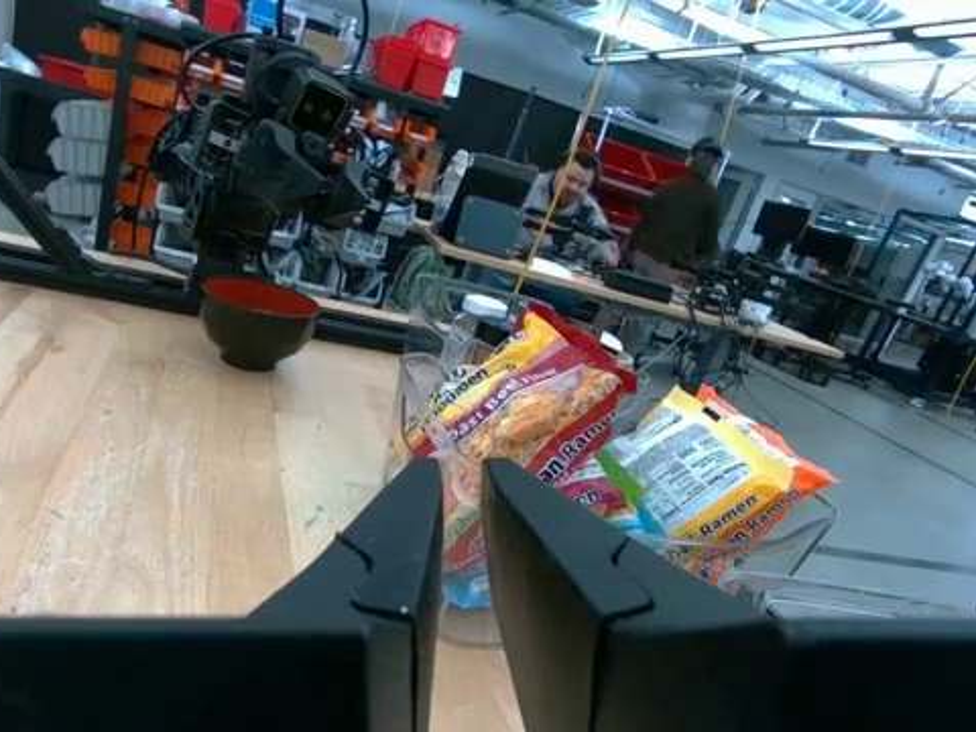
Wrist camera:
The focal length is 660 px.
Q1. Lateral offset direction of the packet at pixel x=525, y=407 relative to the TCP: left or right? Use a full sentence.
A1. To center on the packet at pixel x=525, y=407, the arm must translate right.

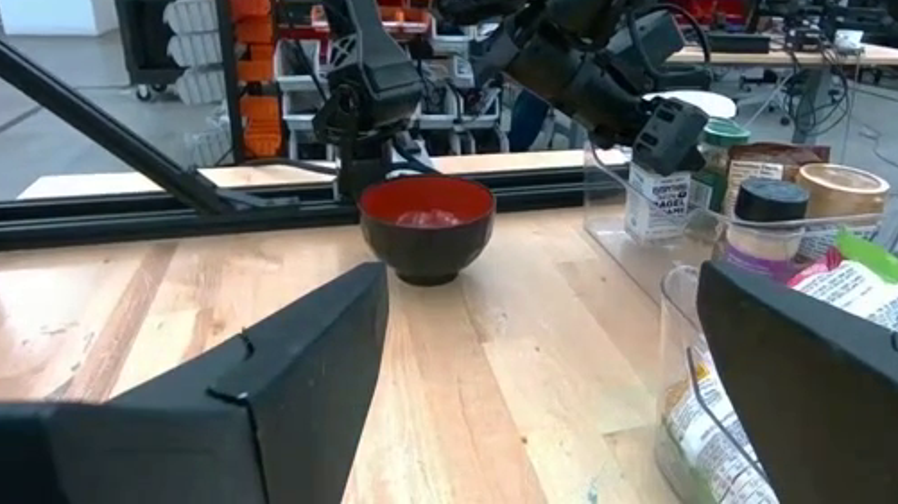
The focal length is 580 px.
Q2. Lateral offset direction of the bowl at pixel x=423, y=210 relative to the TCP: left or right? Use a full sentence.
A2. To center on the bowl at pixel x=423, y=210, the arm must translate left.

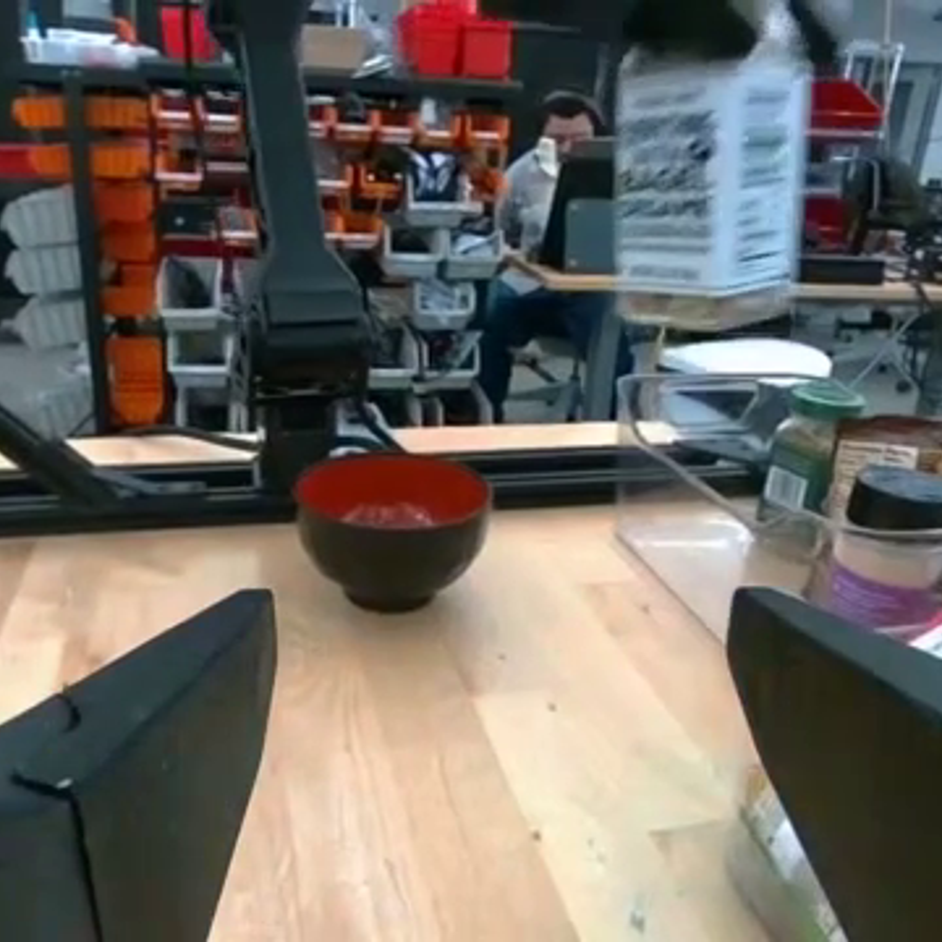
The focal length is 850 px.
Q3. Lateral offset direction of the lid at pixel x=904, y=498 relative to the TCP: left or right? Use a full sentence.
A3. To center on the lid at pixel x=904, y=498, the arm must translate right.

